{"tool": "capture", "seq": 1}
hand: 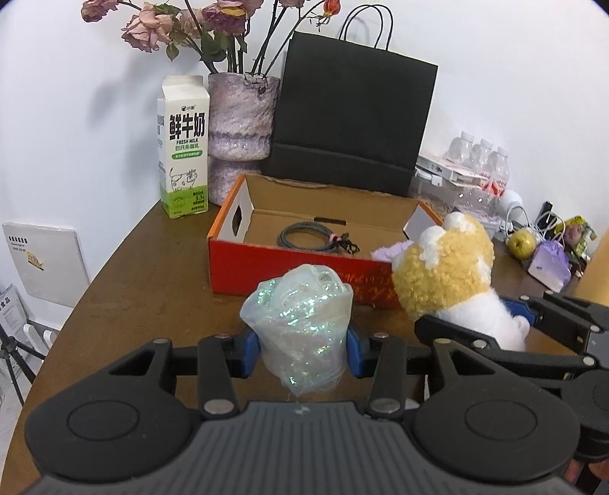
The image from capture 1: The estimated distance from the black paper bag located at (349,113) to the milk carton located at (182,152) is 0.269 metres.
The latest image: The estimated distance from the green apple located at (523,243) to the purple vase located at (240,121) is 0.618 metres.
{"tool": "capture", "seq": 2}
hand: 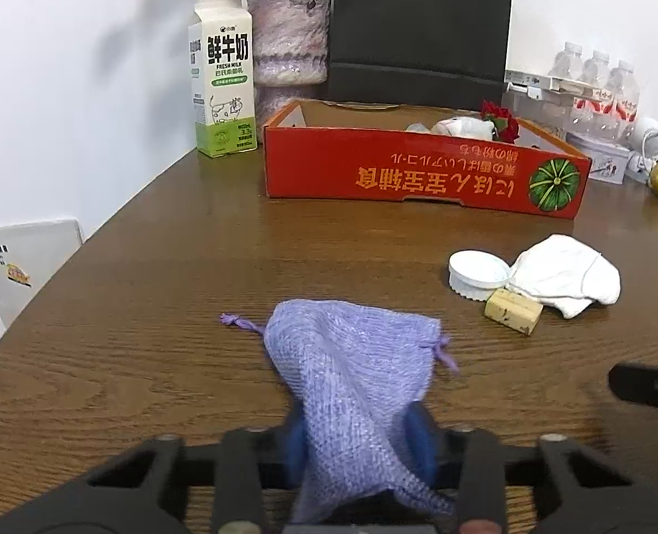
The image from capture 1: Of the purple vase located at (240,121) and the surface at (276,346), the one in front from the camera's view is the surface at (276,346).
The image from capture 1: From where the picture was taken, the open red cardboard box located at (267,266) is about 0.280 metres away.
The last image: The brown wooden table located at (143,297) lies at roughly 0.247 metres from the camera.
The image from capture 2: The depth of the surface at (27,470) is 0.129 metres.
